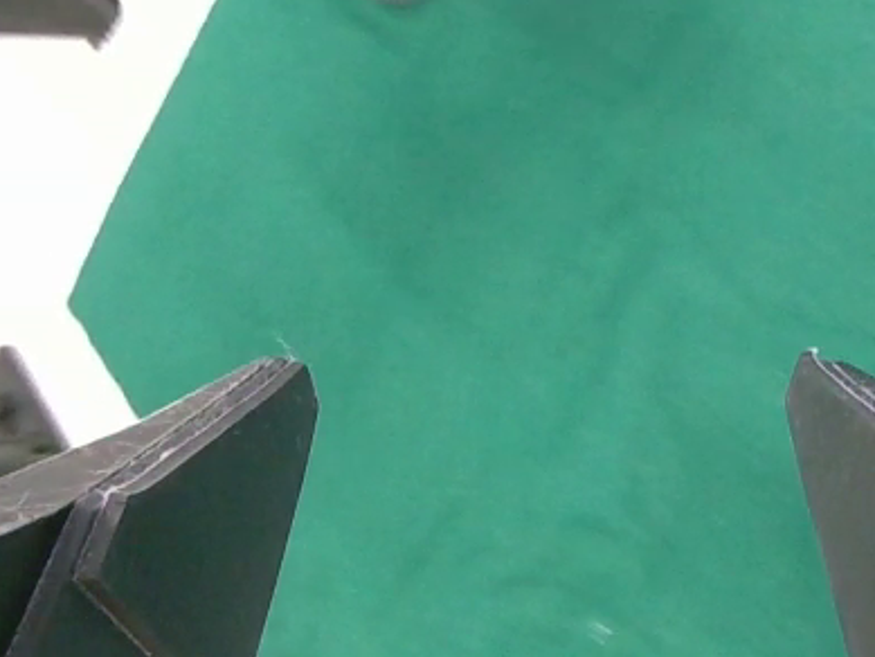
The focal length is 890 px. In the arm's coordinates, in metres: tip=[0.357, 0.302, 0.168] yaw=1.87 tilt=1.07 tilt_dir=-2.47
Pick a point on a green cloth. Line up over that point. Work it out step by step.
Green cloth: pixel (849, 37)
Spot straight below the gripper: (816, 350)
Gap right in the image ≈ 0.013 m
Gap up in the image ≈ 0.102 m
Image right, in the arm's axes = (cos(yaw), sin(yaw)) = (cos(1.87), sin(1.87)) = (-0.295, 0.956)
Image up, in the arm's axes = (-sin(yaw), cos(yaw)) = (-0.956, -0.295)
Move = gap right × image right + gap up × image up = 0.013 × (-0.295, 0.956) + 0.102 × (-0.956, -0.295) = (-0.101, -0.018) m
Goal = tip + move = (0.357, 0.302) + (-0.101, -0.018) = (0.256, 0.284) m
Length of the move = √((-0.101)² + (-0.018)²) = 0.103 m
Lined up before moving (within 0.02 m)? 0.103 ≥ 0.02, so no
